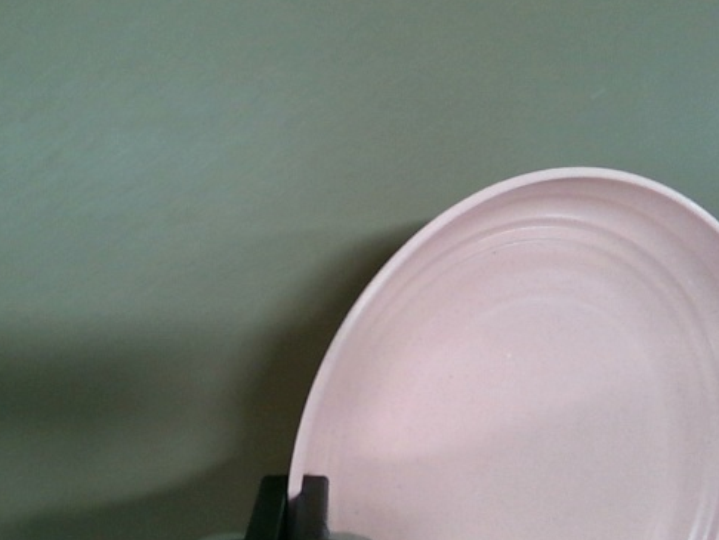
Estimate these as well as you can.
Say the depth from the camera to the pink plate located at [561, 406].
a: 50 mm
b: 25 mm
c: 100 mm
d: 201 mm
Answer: d: 201 mm
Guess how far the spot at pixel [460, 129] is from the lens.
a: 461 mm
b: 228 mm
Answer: b: 228 mm
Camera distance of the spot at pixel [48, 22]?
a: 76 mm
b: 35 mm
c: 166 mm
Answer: c: 166 mm
